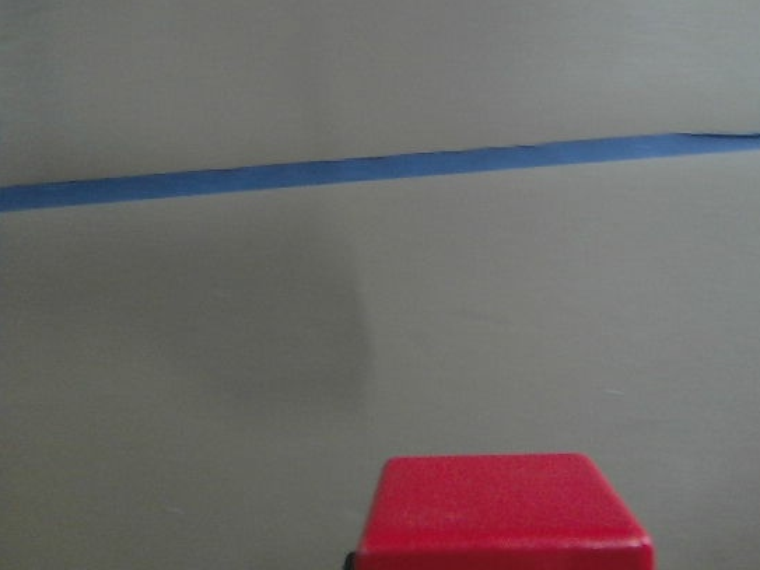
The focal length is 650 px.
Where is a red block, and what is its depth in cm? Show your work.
Location: (543, 510)
Endpoints: (371, 511), (629, 511)
Size in the image = 629 − 371 = 258 px
Actual size ≈ 4.8 cm
Depth = focal length × actual size / size in the image = 650 × 4.8 / 258 = 12.1 cm
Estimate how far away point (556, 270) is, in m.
0.267
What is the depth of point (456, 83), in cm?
27.0
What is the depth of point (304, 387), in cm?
25.6
